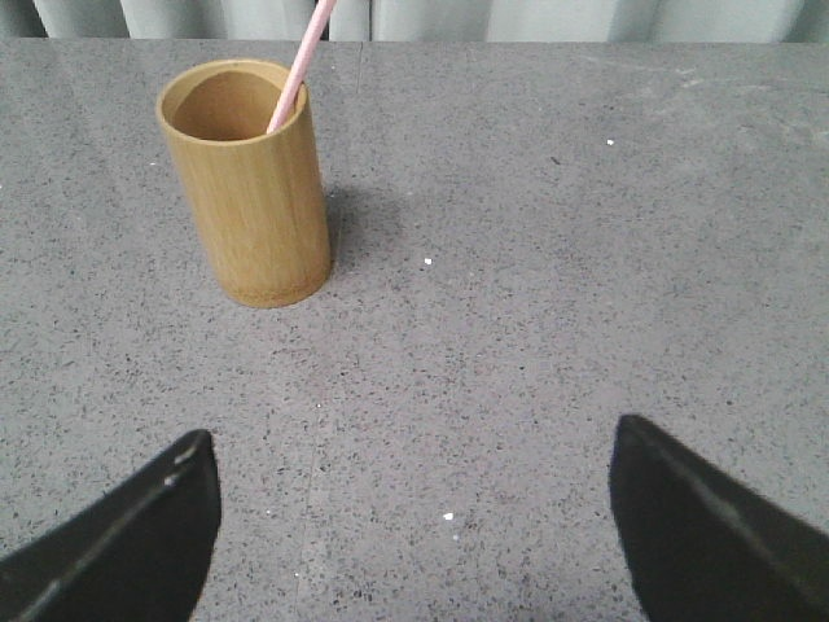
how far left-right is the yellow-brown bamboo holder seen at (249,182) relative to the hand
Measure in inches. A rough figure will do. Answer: Something like 3 in to the left.
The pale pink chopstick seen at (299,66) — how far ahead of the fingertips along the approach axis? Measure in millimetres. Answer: About 258 mm, forward only.
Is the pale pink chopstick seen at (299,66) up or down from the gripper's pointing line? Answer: To aim directly at the pale pink chopstick seen at (299,66), the end effector must shift, in its own frame, up.
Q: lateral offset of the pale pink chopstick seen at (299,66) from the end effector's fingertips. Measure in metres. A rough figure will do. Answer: Roughly 0.06 m to the left for the pale pink chopstick seen at (299,66).
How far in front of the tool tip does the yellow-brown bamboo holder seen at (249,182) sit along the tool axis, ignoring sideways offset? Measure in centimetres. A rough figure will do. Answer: 23 cm along the approach axis.
